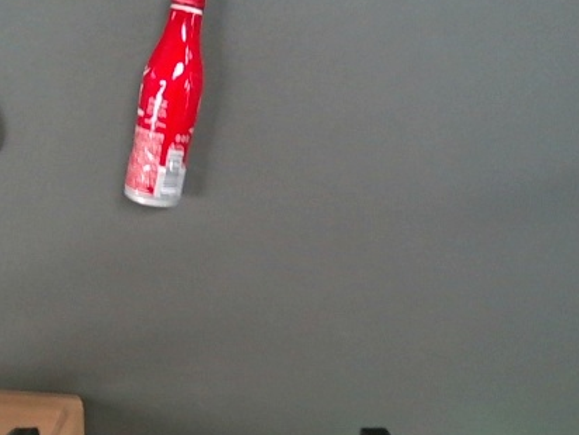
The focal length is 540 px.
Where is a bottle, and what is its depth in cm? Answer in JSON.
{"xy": [173, 72], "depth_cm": 44.4}
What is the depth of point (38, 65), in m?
0.48
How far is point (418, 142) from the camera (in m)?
0.51
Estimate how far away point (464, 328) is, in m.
0.58
